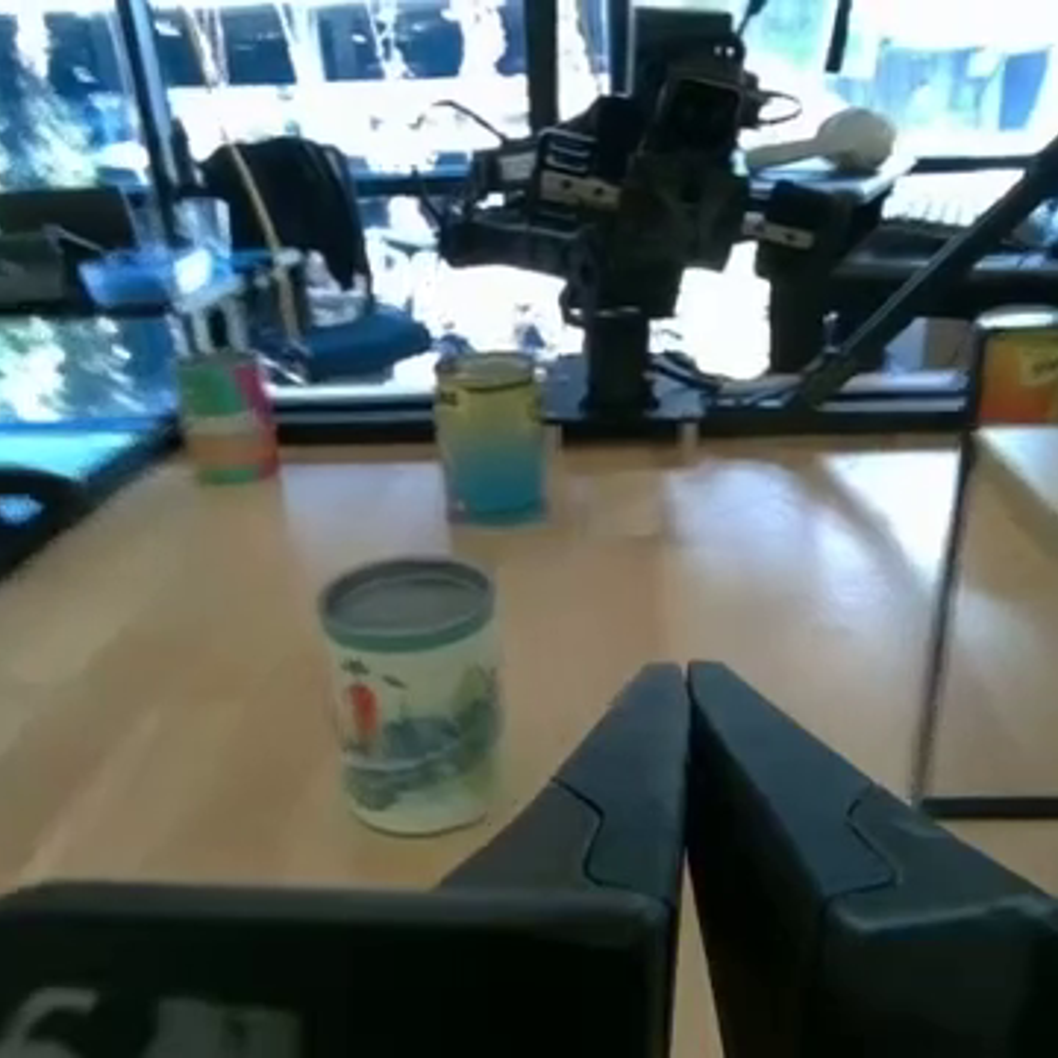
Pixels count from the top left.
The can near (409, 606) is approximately 59 millimetres in width.
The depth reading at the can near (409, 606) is 346 millimetres.
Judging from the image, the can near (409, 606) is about 103 millimetres long.
